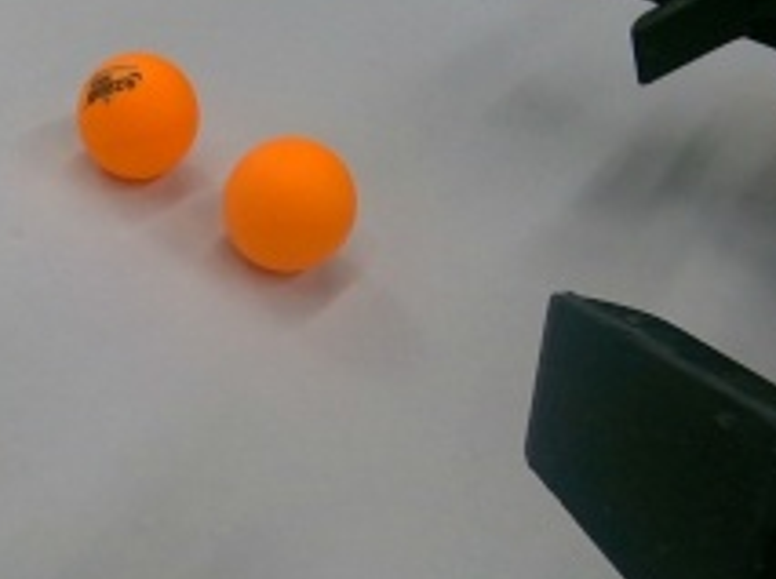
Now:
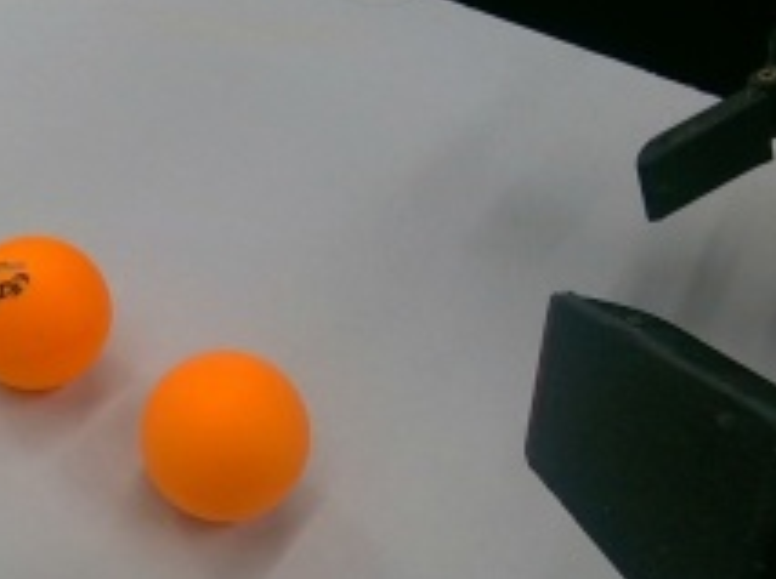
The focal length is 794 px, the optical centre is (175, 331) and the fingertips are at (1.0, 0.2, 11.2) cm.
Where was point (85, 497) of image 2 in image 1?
[174, 255]
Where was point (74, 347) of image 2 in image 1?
[170, 143]
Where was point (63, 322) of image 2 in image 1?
[163, 121]
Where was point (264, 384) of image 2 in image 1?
[324, 165]
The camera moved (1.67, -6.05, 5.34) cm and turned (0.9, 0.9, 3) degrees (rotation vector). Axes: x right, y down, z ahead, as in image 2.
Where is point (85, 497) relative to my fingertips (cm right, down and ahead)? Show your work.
Same point in image 1: (174, 255)
Lens distortion: small
Without the rotation = (174, 255) rotated by (-0.9, -0.9, -3) degrees = (158, 268)
Parallax in y = 268 - 497 = -229 px
Pixels from centre = 268 - 331 = -63 px
Depth = (focal length × move down - pixels from centre × move ahead) / parallax = (794 × (-6.05) - (-63) × 5.34) / (-229) = (-4803.7 - (-336.42)) / (-229) = -4467.28 / (-229) = 19.5 cm
Right of the camera = (x - centre x) × depth / focal length = (85 - 175) × 19.5 / 794 = -2.2 cm
Down from the camera = (y - centre y) × depth / focal length = (497 - 331) × 19.5 / 794 = 4.1 cm
From the fingertips = (right, down, depth) - fingertips = (-2.2, 4.1, 19.5) - (1.0, 0.2, 11.2) = (-3.2, 3.9, 8.3) cm
Would closing now pinch that exact spot? no
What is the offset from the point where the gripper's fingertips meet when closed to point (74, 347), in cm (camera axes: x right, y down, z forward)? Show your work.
Same point in image 1: (170, 143)
Lens distortion: small
Without the rotation = (170, 143) rotated by (-0.9, -0.9, -3) degrees = (148, 157)
Parallax in y = 157 - 347 = -190 px
Pixels from centre = 157 - 331 = -174 px
Depth = (focal length × move down - pixels from centre × move ahead) / parallax = (794 × (-6.05) - (-174) × 5.34) / (-190) = (-4803.7 - (-929.16)) / (-190) = -3874.54 / (-190) = 20.4 cm
Right of the camera = (x - centre x) × depth / focal length = (74 - 175) × 20.4 / 794 = -2.6 cm
Down from the camera = (y - centre y) × depth / focal length = (347 - 331) × 20.4 / 794 = 0.4 cm
From the fingertips = (right, down, depth) - fingertips = (-2.6, 0.4, 20.4) - (1.0, 0.2, 11.2) = (-3.6, 0.2, 9.2) cm
Would closing now pinch that exact spot? no
